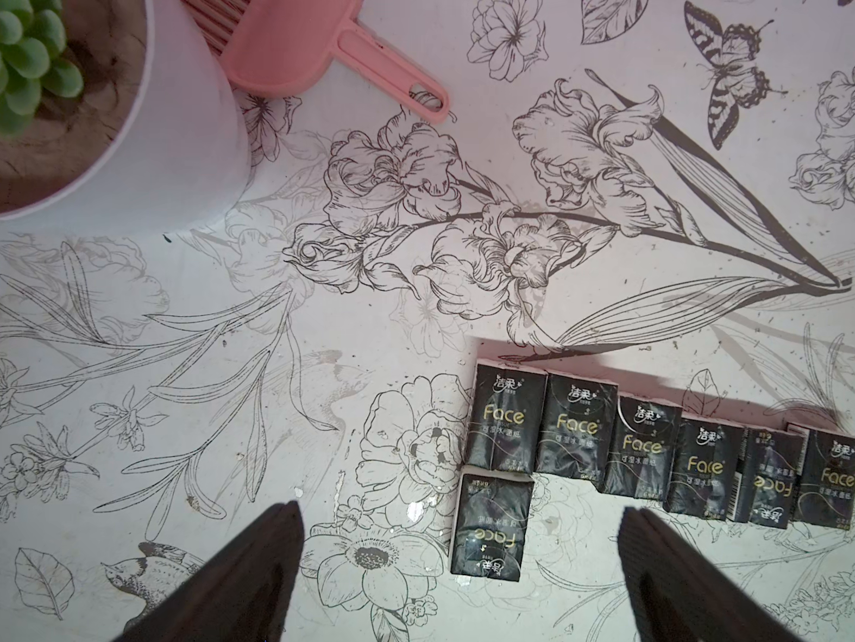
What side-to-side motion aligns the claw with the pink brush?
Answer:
Left: 11.8 centimetres
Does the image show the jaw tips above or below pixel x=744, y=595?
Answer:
Above
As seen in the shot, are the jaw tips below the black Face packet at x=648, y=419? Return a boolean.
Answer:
True
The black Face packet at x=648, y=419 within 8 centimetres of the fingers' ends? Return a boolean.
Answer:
False
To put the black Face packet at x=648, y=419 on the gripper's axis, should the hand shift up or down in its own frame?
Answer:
Down
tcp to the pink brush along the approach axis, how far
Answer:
21.6 centimetres
